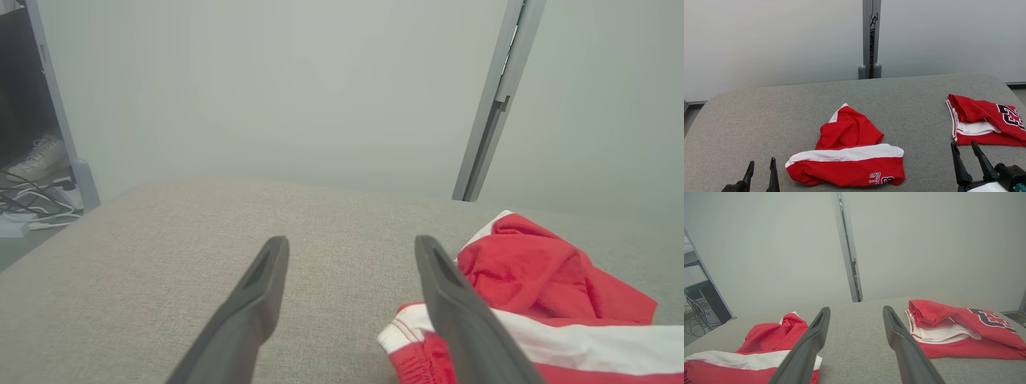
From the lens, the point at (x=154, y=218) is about 38 cm away.
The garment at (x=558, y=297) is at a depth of 23 cm.
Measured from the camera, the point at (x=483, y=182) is 75 cm away.
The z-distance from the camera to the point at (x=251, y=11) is 61 cm.
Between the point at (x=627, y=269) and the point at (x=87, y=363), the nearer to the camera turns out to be the point at (x=87, y=363).
